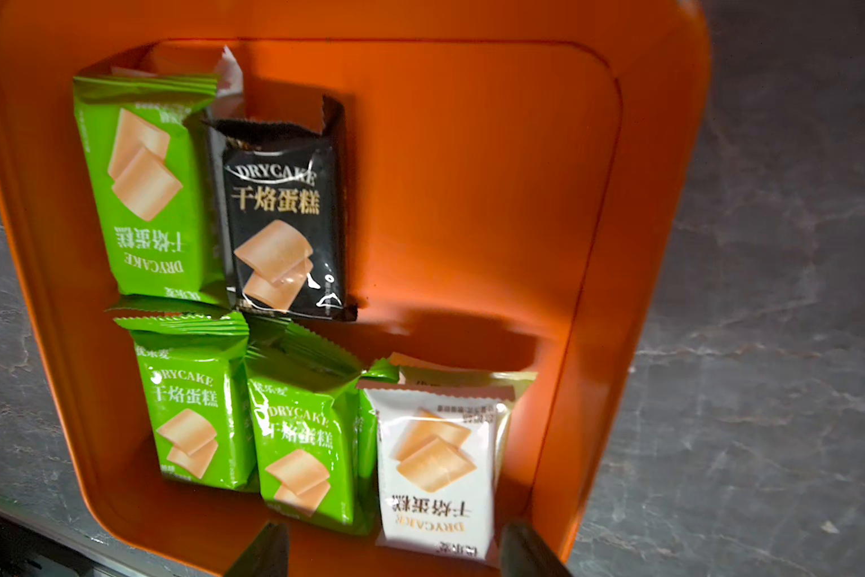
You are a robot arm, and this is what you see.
Input: Looking from the camera, on which side of the white packet at [436, 424] would you find the black packet at [275, 160], right or left?
A. right
B. left
Output: B
Input: Were the white packet at [436, 424] and the black packet at [275, 160] swapped, would the camera then see the black packet at [275, 160] to the left or right of the white packet at [436, 424]?
A. left
B. right
Output: B
Input: Were the photo printed and hung upside down on a wall, which of the black packet at [275, 160] or the white packet at [436, 424] would be seen nearer the ceiling?
A. the black packet
B. the white packet
Output: B
